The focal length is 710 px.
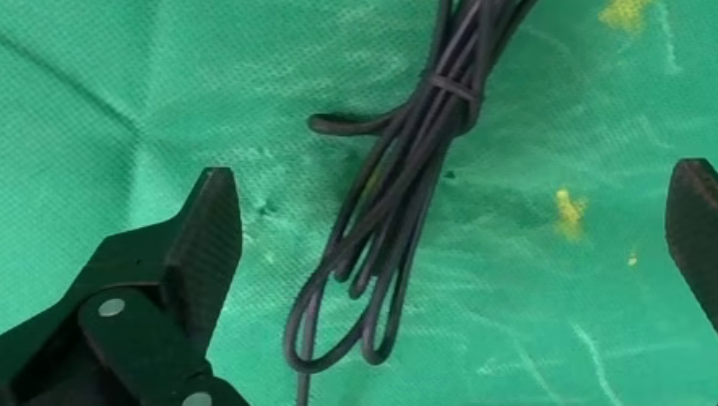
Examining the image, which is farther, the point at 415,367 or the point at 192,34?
the point at 415,367

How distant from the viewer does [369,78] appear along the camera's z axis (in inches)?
6.68

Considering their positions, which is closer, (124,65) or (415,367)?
(124,65)

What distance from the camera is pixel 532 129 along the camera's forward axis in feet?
0.59

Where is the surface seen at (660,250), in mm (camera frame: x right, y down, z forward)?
(87, 14, 201)

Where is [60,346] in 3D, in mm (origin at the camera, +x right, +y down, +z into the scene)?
(-42, 20, 104)

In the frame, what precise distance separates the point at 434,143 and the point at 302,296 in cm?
5.4

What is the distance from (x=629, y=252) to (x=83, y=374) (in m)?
0.15

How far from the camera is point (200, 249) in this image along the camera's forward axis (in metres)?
0.13

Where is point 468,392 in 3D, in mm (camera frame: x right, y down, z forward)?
(33, 55, 211)

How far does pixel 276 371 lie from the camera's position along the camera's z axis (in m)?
0.20

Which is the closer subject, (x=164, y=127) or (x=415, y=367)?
(x=164, y=127)

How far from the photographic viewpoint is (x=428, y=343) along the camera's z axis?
0.20 meters

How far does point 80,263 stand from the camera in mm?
179

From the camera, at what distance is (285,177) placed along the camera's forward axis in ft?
0.58

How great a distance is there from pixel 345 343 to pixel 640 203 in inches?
3.56

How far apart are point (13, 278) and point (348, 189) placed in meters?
0.08

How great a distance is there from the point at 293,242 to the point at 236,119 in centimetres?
3.6

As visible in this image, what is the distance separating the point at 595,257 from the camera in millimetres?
198

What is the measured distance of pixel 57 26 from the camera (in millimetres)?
156

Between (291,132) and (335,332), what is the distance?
0.06m
